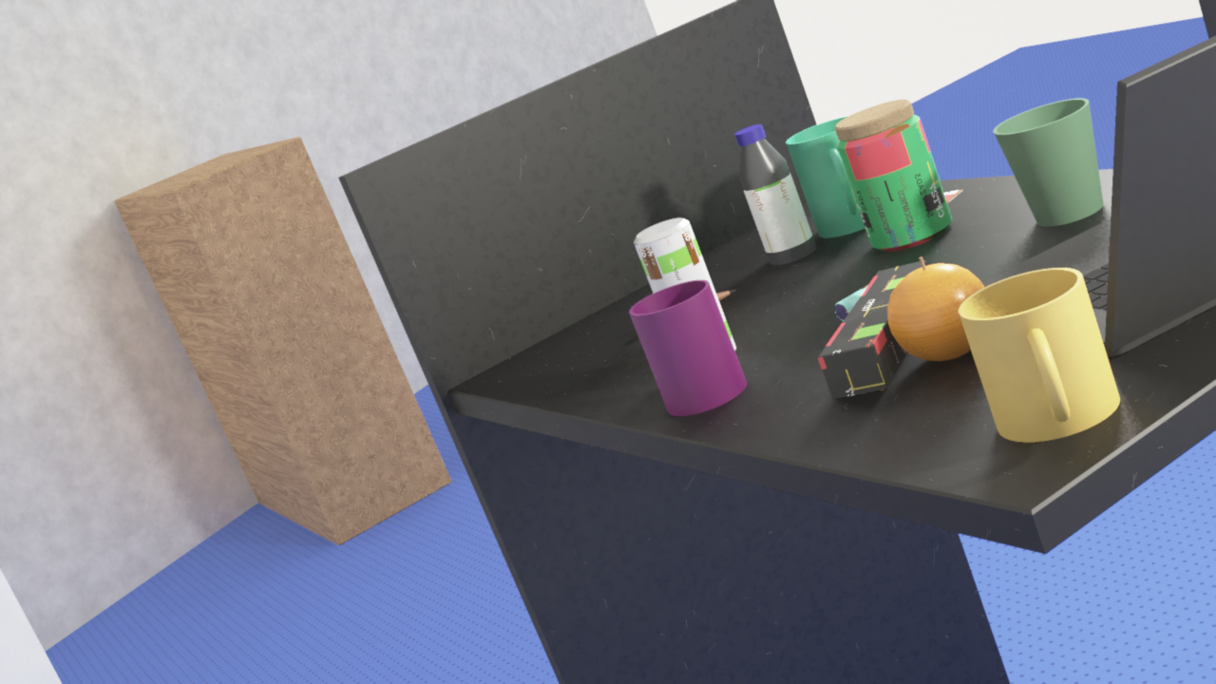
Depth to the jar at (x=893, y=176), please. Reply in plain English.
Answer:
It's about 1.45m away.
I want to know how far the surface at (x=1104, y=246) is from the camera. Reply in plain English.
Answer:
Roughly 1.22m.
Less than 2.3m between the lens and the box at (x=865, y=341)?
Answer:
yep
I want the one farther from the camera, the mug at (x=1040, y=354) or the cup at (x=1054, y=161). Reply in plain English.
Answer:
The cup is deeper.
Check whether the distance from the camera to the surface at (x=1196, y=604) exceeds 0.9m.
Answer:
yep
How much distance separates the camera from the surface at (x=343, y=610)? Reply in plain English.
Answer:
Around 3.60m.
